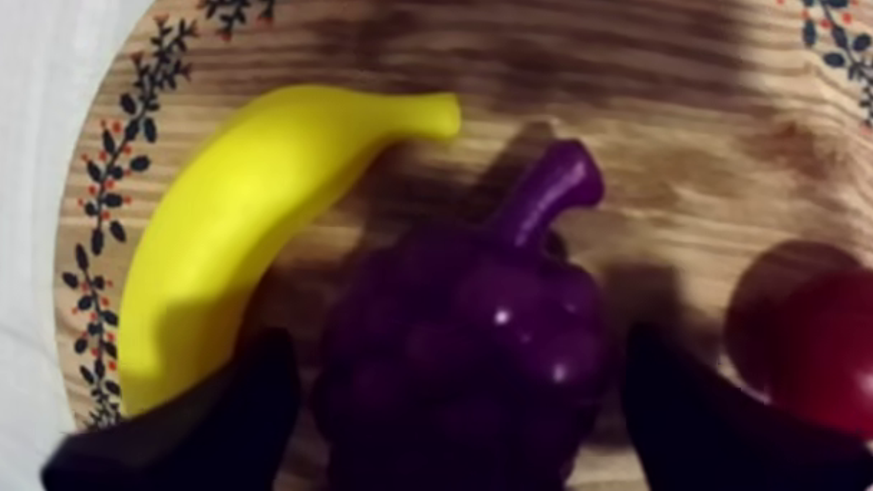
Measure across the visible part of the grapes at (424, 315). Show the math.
Real span: about 5.4 cm
Opposite edges: (329, 315), (600, 315)
Apparent span = 600 - 329 = 271 px
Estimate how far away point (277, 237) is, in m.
0.128
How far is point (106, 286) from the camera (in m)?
0.146
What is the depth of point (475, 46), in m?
0.138
